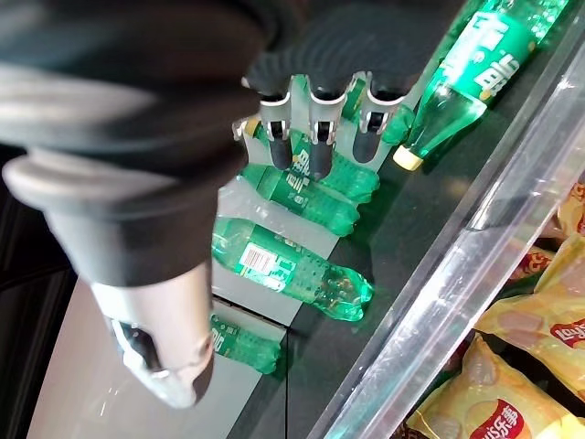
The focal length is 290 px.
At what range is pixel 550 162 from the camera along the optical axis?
17.7 centimetres

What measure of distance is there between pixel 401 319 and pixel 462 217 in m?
0.09

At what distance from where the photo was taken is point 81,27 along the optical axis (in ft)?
0.12

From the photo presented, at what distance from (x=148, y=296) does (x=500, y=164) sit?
8.82 inches

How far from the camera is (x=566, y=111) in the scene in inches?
6.97

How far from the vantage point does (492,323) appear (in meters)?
0.40

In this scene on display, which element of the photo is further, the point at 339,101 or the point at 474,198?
the point at 474,198

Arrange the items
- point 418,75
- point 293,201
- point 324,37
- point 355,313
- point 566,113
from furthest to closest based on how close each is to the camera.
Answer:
point 293,201 > point 355,313 > point 566,113 > point 418,75 > point 324,37

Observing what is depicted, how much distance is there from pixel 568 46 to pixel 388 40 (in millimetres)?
198

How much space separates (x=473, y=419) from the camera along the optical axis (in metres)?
0.37

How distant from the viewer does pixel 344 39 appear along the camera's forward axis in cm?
7.5

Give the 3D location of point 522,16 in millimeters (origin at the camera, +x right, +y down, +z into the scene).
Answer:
(169, -151, 196)

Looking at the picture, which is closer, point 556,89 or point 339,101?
point 339,101

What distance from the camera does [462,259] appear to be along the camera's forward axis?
19.7cm

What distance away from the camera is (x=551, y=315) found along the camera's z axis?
1.153 feet

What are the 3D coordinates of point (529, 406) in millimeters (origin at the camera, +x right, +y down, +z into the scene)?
(288, 199, 328)

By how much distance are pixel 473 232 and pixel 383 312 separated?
0.299ft

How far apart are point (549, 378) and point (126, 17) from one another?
1.719 feet

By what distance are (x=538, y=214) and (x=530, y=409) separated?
11.32 inches

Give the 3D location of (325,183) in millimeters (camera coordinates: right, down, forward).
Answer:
(66, -70, 402)

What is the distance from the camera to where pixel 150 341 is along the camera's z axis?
6.6 centimetres

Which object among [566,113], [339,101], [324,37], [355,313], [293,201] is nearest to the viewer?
[324,37]

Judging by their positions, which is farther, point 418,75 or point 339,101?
point 339,101
